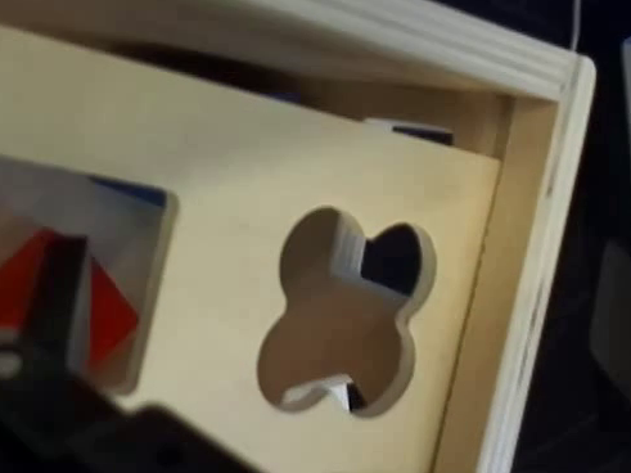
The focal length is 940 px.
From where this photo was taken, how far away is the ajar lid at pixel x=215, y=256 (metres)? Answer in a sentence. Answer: I'd say 0.168 metres.
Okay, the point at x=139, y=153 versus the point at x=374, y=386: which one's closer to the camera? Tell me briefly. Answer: the point at x=139, y=153
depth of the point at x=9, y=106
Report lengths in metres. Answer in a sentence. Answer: It's roughly 0.138 metres from the lens.
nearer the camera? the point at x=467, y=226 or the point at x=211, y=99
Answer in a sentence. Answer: That would be the point at x=211, y=99.
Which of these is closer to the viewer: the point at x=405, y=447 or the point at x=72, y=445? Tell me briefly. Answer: Should be the point at x=72, y=445.
